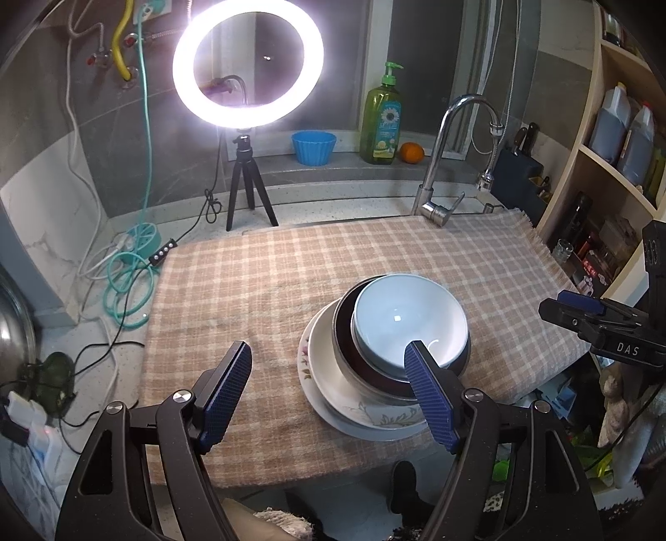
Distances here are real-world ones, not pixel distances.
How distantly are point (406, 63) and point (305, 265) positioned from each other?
664mm

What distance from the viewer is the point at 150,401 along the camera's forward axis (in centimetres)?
24.4

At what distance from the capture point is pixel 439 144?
44.0 cm

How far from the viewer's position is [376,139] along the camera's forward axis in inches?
22.53

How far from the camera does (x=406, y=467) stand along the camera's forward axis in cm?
82.6

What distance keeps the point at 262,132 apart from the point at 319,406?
64.9cm

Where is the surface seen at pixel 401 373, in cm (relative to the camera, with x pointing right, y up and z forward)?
(5.9, -7.7, 18.8)

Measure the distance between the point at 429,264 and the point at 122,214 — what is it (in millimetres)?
747

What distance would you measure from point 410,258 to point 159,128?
23.45 inches

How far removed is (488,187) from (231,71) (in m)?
0.705

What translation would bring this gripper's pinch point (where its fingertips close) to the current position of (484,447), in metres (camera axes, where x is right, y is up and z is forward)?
(0.043, -0.012, -0.082)

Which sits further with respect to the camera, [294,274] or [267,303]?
[294,274]

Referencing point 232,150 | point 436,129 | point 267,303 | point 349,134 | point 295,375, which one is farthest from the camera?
point 436,129

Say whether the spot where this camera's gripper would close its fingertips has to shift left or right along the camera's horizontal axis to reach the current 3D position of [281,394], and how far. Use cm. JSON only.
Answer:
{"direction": "left", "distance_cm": 5.6}

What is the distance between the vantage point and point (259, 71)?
0.462 m

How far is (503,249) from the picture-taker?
516 mm

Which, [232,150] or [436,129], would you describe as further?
[436,129]

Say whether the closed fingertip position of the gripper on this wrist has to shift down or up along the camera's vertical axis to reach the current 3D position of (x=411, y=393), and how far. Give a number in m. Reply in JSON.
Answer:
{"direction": "down", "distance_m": 0.063}

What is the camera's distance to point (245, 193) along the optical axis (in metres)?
0.568

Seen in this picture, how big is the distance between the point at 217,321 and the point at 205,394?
29.5 centimetres

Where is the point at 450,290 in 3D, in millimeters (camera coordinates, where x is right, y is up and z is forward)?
(216, -24, 415)

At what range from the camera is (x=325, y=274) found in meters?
0.415

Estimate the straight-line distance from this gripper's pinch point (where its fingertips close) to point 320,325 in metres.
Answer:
0.164

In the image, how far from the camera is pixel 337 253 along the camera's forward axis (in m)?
0.457

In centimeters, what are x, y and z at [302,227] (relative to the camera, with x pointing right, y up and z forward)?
(-5.2, 9.9, 50.9)

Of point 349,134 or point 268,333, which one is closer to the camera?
point 268,333

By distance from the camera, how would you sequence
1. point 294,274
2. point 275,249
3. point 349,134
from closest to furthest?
1. point 294,274
2. point 275,249
3. point 349,134
